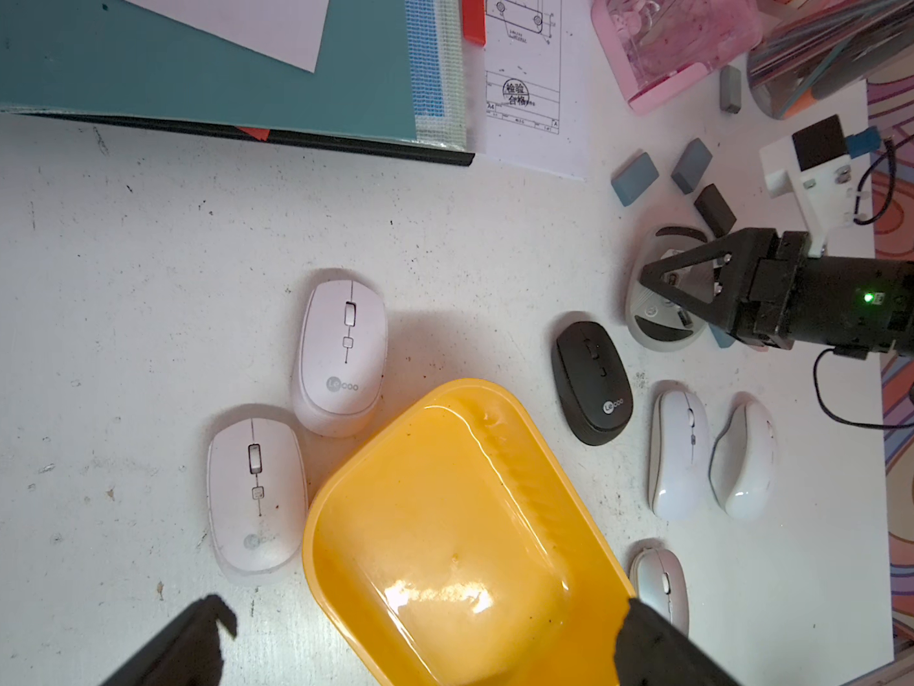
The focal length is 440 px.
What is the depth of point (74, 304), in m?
0.257
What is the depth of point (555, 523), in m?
0.338
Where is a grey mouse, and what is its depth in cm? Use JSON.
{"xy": [659, 581], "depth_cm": 38.6}
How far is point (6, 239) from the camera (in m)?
0.246
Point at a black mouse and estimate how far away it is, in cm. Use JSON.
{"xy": [590, 376], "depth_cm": 35.4}
